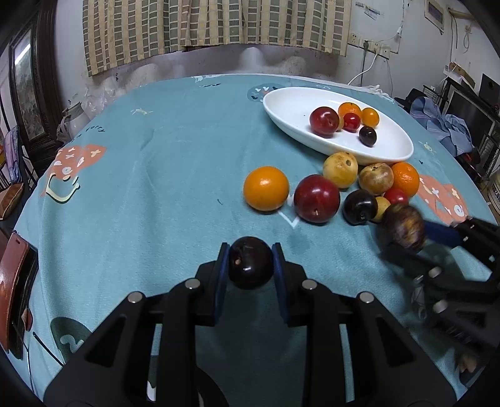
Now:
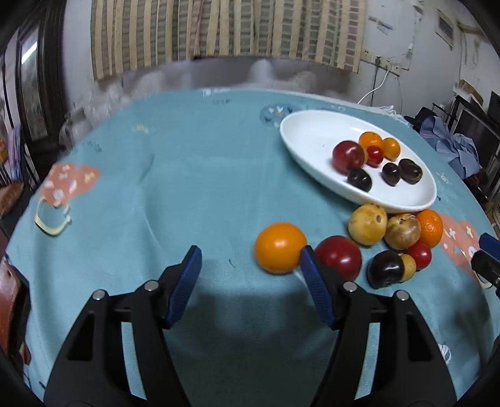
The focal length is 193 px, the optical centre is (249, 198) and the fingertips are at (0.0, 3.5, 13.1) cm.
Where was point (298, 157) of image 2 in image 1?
[278, 121]
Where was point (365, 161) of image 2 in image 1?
[341, 125]
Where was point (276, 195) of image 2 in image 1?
[260, 152]
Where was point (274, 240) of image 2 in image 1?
[259, 180]
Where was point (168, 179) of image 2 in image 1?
[166, 146]
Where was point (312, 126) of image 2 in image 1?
[294, 99]
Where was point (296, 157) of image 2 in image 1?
[277, 121]
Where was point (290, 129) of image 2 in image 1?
[273, 101]
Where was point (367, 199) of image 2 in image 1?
[339, 149]
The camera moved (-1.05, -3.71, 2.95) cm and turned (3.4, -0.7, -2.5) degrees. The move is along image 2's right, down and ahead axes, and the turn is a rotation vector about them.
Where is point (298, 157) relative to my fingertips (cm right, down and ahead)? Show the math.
Match in image 1: (278, 121)
Lens distortion: too large to triangulate
Depth ≈ 19.3 cm
Right of the camera ≈ 5.1 cm
Down from the camera ≈ -4.3 cm
From the fingertips = (right, down, depth) - fingertips = (5.1, -4.3, 19.3) - (0.0, 3.5, 13.1) = (5.1, -7.8, 6.2) cm
Between the fingers? no
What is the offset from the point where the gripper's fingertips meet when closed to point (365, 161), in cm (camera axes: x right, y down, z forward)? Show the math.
Match in image 1: (341, 125)
Lens distortion: too large to triangulate
Depth ≈ 22.9 cm
Right of the camera ≈ 16.1 cm
Down from the camera ≈ -5.2 cm
From the fingertips = (right, down, depth) - fingertips = (16.1, -5.2, 22.9) - (0.0, 3.5, 13.1) = (16.1, -8.7, 9.8) cm
Between the fingers? no
